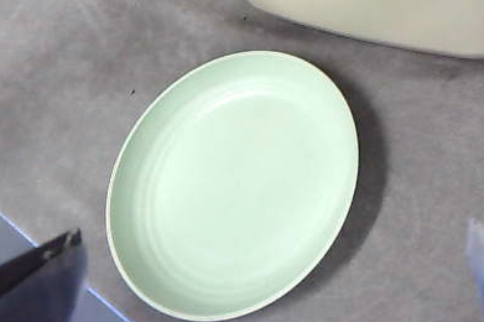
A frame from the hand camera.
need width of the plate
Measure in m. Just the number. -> 0.194
